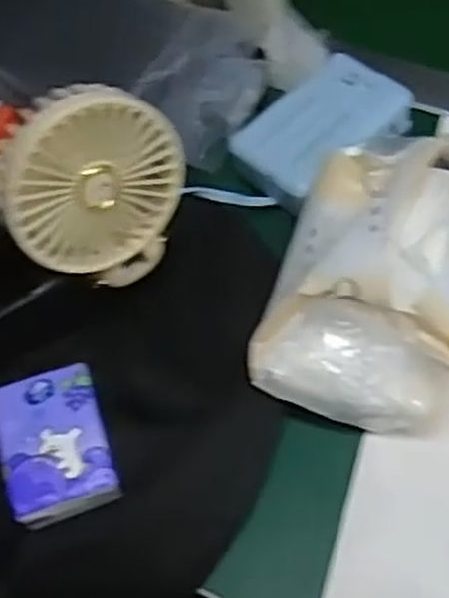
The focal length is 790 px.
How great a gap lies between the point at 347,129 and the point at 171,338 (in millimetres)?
454

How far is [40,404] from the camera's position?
0.438 meters

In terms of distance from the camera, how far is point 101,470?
16.57 inches

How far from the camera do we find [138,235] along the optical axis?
1.340 feet

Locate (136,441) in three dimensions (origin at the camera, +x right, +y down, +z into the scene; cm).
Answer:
(-9.9, 16.3, 91.4)

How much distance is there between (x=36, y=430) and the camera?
1.422ft

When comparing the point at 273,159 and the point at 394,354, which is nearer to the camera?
the point at 394,354

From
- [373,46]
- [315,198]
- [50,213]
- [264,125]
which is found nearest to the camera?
[50,213]

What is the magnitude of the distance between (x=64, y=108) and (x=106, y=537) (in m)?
0.655

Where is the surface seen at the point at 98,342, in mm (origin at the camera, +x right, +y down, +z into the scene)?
(-143, 50, 913)

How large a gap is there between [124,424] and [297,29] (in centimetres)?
49.6

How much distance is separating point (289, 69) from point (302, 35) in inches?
1.02

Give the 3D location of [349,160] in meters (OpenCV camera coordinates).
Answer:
(0.075, -0.082, 0.466)

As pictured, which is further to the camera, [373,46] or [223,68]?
[373,46]

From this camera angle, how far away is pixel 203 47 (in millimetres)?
501

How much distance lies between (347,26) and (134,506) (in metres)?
0.688

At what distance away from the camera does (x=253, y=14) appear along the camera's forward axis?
0.535m

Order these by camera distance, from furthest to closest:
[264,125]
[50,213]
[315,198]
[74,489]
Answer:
[264,125] → [315,198] → [74,489] → [50,213]

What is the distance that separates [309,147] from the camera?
0.507 meters

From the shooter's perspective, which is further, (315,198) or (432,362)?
(315,198)

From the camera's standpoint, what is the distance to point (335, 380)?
410mm

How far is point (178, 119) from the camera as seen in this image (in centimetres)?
50.2

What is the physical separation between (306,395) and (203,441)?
546 millimetres
